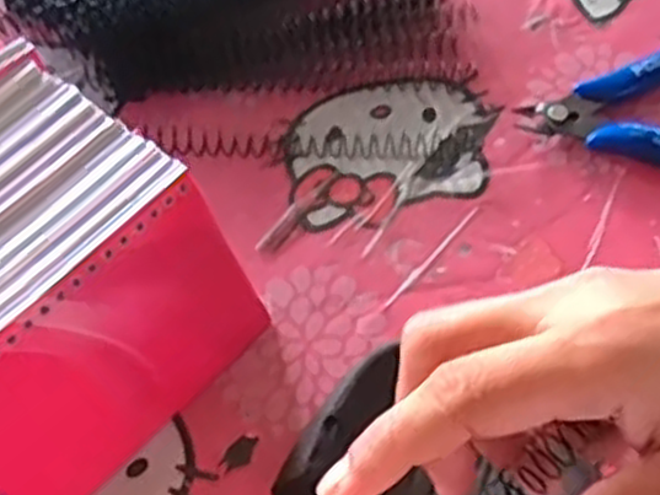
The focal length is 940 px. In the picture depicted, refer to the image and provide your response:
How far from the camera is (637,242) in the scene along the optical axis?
0.361 meters

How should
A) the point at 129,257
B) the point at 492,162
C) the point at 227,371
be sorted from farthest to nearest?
the point at 492,162
the point at 227,371
the point at 129,257

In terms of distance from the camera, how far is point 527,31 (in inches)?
16.69

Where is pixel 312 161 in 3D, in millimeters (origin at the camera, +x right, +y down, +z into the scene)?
(-7, -35, 393)

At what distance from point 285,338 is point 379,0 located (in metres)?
0.160

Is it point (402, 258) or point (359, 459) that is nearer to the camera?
point (359, 459)

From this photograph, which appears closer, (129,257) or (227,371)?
(129,257)

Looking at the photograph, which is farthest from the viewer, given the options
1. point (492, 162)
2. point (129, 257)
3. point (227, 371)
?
point (492, 162)

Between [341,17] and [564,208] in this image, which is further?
[341,17]

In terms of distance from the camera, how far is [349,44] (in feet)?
1.360

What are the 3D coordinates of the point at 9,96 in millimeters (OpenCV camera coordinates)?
(-107, -50, 323)

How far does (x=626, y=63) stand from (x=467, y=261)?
12.1cm

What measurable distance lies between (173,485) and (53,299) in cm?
8.5

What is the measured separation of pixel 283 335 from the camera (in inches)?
14.00

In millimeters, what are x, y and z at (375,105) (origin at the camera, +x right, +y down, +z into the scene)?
(20, -61, 407)

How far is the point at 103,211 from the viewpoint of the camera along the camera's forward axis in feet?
0.977

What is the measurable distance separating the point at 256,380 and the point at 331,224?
2.88 inches

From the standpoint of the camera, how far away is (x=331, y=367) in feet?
1.139

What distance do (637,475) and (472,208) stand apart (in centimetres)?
17.4

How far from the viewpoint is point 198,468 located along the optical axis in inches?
12.96

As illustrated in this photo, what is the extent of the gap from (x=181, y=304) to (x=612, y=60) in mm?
218

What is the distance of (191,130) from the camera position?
1.305 ft

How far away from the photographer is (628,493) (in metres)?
0.220
